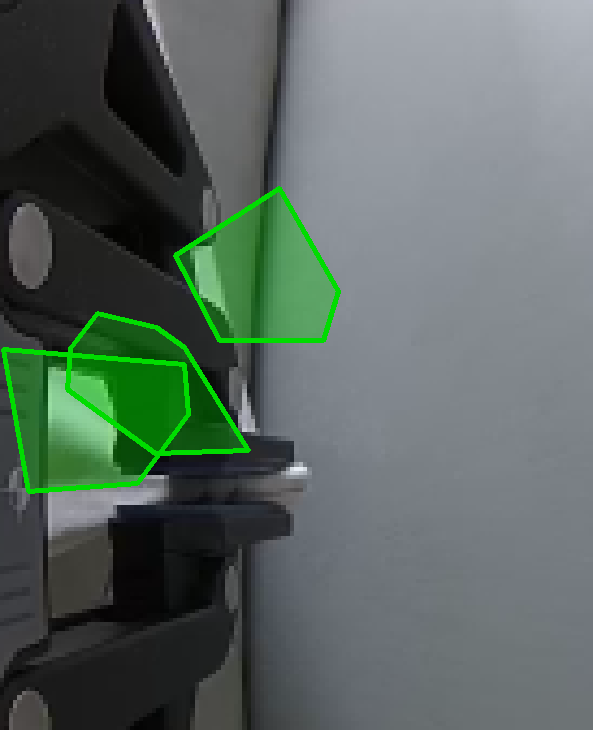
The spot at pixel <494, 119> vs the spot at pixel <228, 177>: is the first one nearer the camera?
yep

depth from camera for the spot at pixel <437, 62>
~25.3 centimeters

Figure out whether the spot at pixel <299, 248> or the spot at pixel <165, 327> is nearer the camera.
the spot at pixel <165, 327>

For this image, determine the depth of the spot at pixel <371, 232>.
~24.5 centimeters

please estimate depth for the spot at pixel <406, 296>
~22.8 centimeters

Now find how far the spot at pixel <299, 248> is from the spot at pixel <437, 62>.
~7.6 centimeters

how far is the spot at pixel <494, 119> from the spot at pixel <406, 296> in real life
~6.0 centimeters

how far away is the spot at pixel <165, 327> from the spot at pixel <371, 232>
~16.7 centimeters

